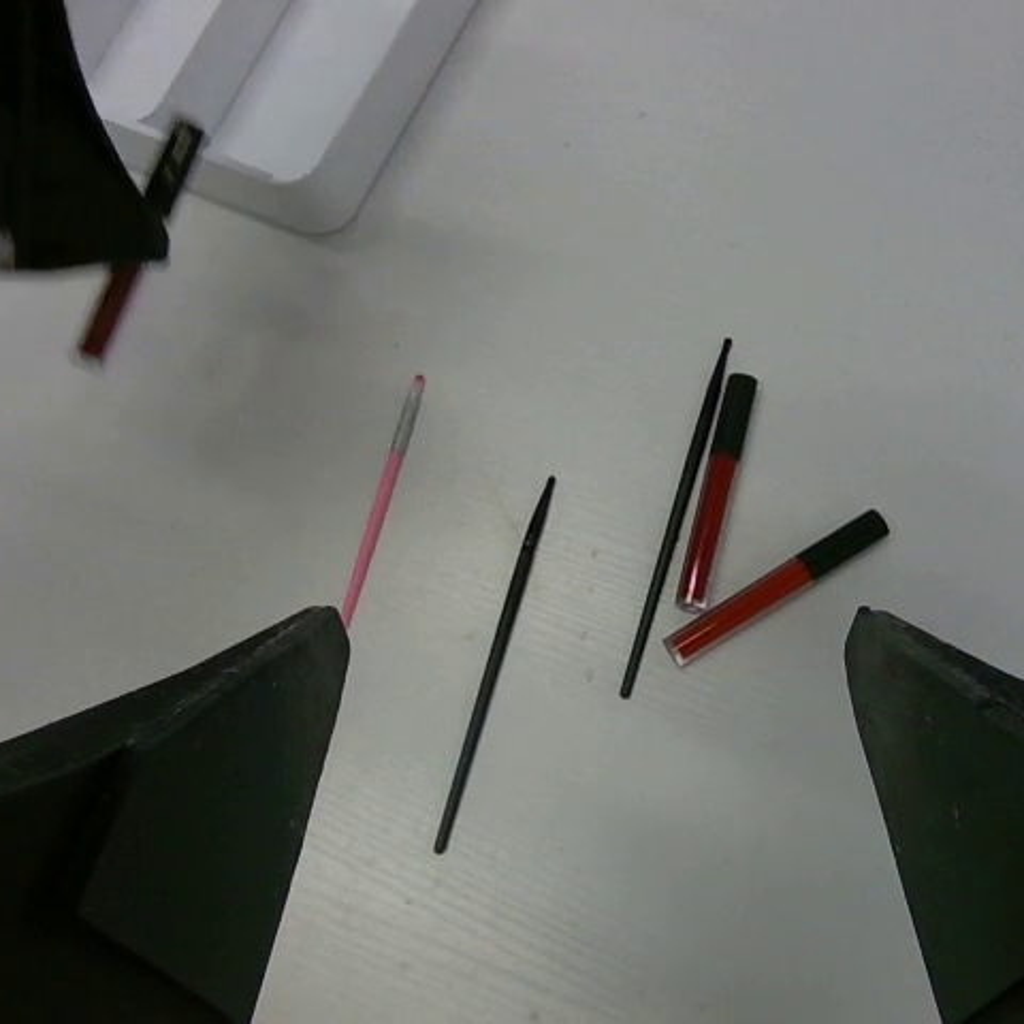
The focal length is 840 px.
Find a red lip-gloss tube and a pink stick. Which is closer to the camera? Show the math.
Red lip-gloss tube: at (869, 528), depth ~ 34.0 cm
Pink stick: at (419, 382), depth ~ 37.9 cm
Comparison: 34.0 < 37.9
Answer: red lip-gloss tube
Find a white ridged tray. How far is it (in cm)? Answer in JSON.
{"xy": [306, 90], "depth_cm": 42.1}
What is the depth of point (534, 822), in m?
0.332
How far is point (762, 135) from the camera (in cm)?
39.7
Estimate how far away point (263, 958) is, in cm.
11.5
